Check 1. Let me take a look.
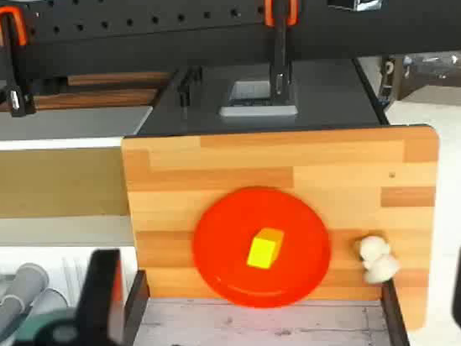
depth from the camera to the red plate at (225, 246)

approx. 85.0 centimeters

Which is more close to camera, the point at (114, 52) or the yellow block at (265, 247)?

the point at (114, 52)

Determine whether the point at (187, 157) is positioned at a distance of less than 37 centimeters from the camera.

no

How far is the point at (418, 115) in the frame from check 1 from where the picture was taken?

approx. 130.7 centimeters

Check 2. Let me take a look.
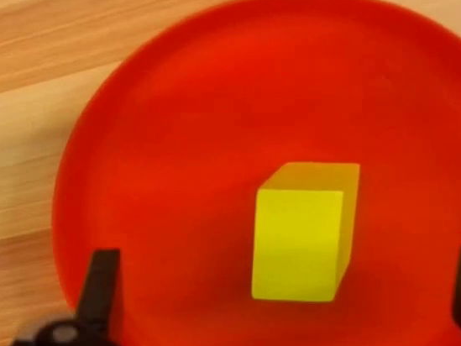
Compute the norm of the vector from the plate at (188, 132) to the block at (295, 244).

approx. 7.5 centimeters

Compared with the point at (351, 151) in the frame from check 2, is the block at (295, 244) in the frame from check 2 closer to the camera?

yes

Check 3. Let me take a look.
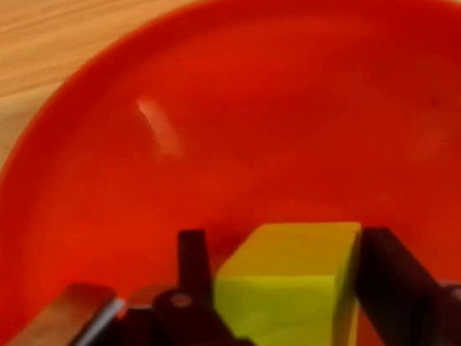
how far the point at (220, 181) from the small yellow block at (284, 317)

approx. 5.7 centimeters

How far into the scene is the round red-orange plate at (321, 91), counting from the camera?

approx. 17.5 centimeters

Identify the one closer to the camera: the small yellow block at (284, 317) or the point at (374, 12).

the small yellow block at (284, 317)

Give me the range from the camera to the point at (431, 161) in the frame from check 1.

approx. 77.5 centimeters

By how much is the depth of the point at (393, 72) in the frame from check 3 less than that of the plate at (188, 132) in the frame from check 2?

7.6 centimeters

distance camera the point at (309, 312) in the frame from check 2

approx. 25.8 centimeters

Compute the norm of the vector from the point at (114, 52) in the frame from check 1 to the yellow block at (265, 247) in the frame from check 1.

approx. 32.5 centimeters

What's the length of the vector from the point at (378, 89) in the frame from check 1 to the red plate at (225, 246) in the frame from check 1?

approx. 47.6 centimeters

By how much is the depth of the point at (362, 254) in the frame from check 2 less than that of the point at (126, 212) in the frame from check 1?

71.5 centimeters

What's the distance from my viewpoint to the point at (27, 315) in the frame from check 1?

approx. 87.8 centimeters

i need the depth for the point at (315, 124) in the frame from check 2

approx. 24.2 centimeters

